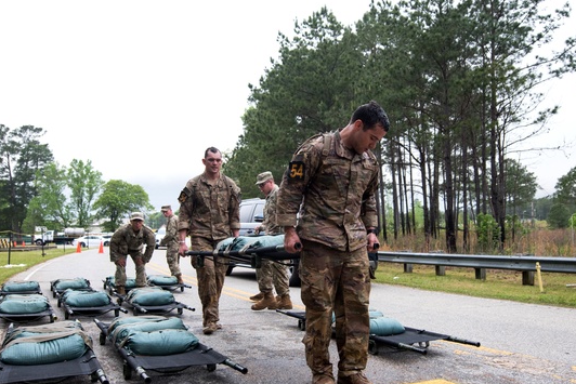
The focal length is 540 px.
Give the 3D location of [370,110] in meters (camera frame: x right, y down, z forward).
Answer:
(0.63, -0.62, 4.10)

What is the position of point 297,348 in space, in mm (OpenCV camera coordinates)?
(103, 1611, 5552)

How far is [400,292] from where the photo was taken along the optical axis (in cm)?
1044

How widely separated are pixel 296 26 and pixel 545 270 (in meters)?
19.8

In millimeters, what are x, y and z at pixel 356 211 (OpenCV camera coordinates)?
(548, 153, 4252)

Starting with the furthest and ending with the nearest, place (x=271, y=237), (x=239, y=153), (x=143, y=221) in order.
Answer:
(x=239, y=153) → (x=143, y=221) → (x=271, y=237)

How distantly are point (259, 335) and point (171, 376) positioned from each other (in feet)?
6.43

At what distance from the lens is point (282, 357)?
5141 millimetres

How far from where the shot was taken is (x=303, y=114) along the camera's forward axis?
2702cm

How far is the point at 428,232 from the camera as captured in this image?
1019 inches

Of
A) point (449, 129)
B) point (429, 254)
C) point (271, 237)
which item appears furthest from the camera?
point (449, 129)

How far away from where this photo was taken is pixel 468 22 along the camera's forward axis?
20.4 m

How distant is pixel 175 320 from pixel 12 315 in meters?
2.66

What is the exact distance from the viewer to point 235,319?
758cm

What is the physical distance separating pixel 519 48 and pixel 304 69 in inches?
382

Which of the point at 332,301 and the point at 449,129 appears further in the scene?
the point at 449,129

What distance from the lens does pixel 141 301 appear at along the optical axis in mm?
7601

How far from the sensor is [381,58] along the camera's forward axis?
2548cm

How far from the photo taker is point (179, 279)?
11.2m

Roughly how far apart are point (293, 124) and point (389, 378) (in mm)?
23199

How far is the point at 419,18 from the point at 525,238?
31.0ft

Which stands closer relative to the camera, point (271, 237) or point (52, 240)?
point (271, 237)

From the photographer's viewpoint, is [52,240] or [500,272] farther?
[52,240]
